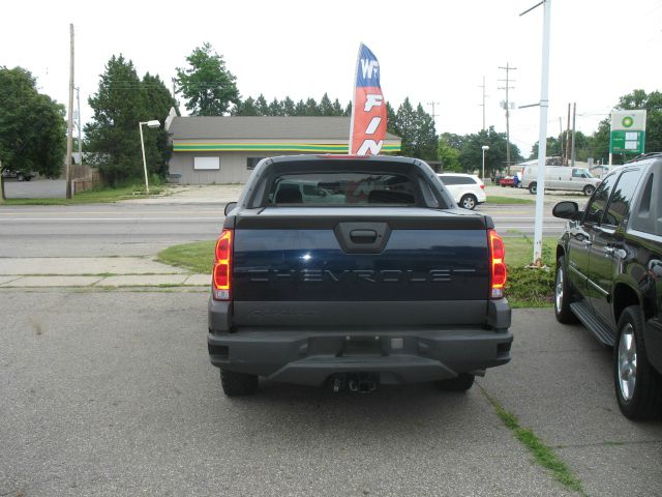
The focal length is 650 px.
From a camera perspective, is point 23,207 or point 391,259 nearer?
point 391,259

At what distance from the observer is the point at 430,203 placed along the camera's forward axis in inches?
217

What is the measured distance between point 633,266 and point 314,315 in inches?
85.3

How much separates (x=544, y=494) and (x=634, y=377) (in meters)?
1.35

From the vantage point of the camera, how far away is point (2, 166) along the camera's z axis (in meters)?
31.3

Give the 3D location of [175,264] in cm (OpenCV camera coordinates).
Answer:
(-270, 28, 1128)

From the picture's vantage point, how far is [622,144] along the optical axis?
22172mm

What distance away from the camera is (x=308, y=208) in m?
4.71

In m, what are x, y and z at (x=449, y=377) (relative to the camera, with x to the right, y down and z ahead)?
(0.71, 0.78, 3.93)

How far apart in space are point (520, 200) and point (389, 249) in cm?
3169

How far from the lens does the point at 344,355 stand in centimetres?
388

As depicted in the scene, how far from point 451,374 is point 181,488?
5.47 ft

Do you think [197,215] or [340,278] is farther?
[197,215]

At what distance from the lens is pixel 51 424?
4.33 meters

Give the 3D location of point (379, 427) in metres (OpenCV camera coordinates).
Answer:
(0.32, 1.18, 4.32)

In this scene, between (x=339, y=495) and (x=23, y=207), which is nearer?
(x=339, y=495)

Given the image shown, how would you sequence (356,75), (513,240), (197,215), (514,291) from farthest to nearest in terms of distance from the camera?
(197,215) > (513,240) > (356,75) > (514,291)

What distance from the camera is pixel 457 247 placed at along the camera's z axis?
12.8 feet

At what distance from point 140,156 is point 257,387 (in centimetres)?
4626

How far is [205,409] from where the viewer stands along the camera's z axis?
4621mm

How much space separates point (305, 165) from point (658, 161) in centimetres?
268

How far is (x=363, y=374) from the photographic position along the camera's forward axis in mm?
3869

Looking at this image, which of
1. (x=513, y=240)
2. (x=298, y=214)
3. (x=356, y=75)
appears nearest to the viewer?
(x=298, y=214)
